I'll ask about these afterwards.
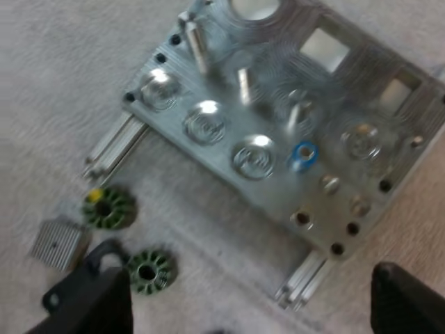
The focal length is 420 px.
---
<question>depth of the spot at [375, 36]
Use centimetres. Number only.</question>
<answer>42.8</answer>
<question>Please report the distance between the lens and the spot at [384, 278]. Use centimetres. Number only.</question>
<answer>9.8</answer>
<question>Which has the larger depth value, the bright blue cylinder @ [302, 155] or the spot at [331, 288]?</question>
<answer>spot at [331, 288]</answer>
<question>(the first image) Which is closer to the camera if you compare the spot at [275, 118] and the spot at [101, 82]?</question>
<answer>spot at [275, 118]</answer>
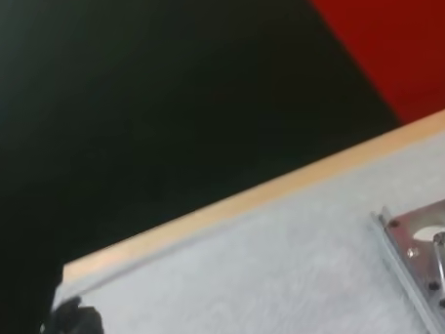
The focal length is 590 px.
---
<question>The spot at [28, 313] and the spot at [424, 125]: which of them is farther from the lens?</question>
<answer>spot at [28, 313]</answer>
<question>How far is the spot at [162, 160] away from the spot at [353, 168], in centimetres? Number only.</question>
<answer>45.1</answer>
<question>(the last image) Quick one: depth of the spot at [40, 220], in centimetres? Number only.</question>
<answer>115.8</answer>
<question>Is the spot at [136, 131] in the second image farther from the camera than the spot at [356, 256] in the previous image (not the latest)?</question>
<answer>Yes</answer>
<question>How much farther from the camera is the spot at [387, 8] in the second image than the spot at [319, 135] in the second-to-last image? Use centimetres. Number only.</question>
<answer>68.9</answer>
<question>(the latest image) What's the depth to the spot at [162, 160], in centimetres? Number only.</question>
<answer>113.7</answer>
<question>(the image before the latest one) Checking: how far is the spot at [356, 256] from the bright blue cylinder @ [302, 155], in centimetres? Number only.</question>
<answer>13.0</answer>
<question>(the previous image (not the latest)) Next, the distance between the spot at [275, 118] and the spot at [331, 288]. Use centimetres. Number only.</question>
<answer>16.9</answer>
